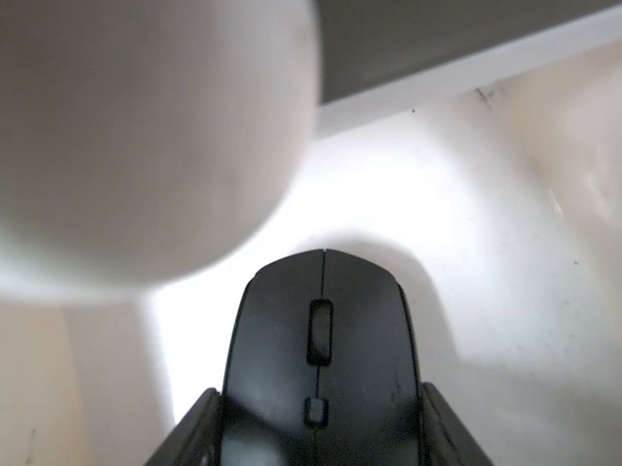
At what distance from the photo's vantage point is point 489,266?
106 millimetres

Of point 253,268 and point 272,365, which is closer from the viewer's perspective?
point 272,365

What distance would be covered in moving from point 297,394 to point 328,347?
0.014 meters

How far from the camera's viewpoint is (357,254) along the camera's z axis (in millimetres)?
109

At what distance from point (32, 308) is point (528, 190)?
0.174 m

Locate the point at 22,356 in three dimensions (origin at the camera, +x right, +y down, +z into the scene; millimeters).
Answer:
(-89, 35, 95)

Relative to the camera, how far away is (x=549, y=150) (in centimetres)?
10.6

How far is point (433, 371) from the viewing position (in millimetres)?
103

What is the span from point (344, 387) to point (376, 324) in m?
0.018

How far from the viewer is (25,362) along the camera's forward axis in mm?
95

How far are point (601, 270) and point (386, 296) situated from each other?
0.074 meters

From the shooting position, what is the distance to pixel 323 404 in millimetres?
79

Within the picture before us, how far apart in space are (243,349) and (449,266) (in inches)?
2.85

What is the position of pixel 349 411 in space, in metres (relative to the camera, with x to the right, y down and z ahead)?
(0.010, 0.042, 0.078)

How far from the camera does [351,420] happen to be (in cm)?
7.7

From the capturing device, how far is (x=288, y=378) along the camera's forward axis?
0.267 feet

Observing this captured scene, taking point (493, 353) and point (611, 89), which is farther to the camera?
point (493, 353)

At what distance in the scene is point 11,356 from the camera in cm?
9.2

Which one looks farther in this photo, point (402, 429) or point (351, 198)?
point (351, 198)

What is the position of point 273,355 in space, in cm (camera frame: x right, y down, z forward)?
(-1.0, 3.1, 8.4)

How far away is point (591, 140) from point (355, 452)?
0.348 ft
